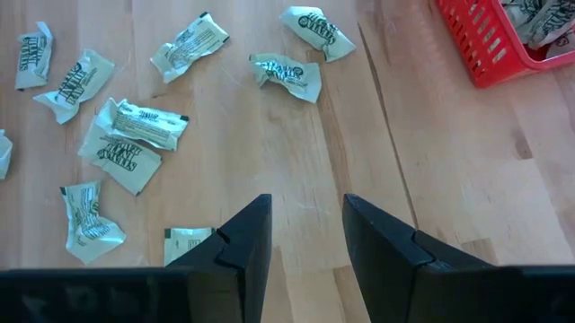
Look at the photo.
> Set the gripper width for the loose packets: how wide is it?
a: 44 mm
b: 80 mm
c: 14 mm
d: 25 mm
d
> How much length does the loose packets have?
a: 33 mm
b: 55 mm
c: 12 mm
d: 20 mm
b
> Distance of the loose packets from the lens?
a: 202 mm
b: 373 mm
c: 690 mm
a
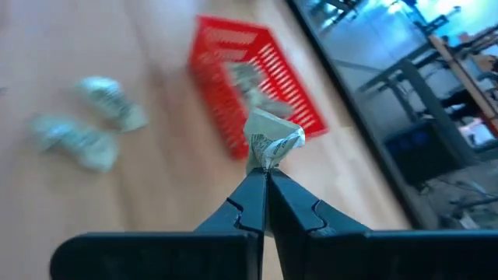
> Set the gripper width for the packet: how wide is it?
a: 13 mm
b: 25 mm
b
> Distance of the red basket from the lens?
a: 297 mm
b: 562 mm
a
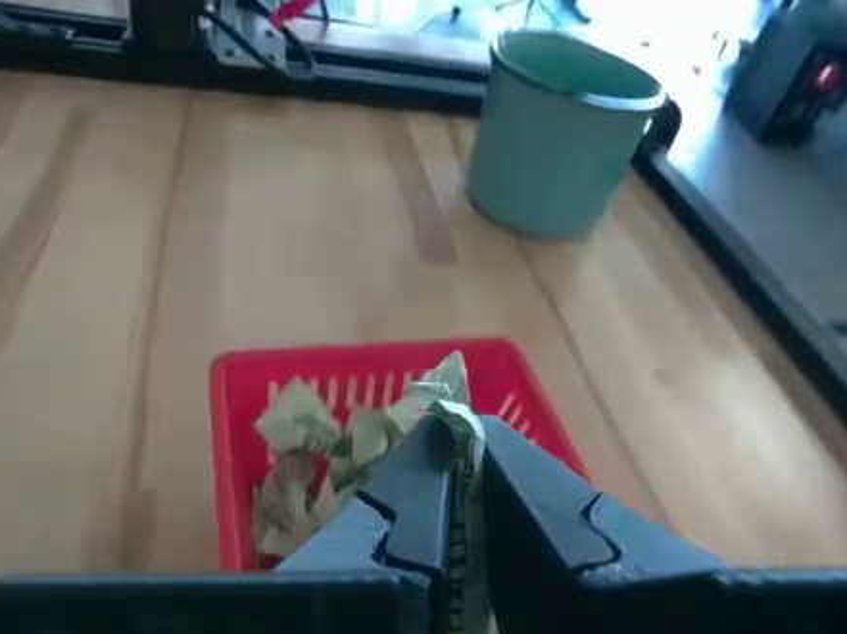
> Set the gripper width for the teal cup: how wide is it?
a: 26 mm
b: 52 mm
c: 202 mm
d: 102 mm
d
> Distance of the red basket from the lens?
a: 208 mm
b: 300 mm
a
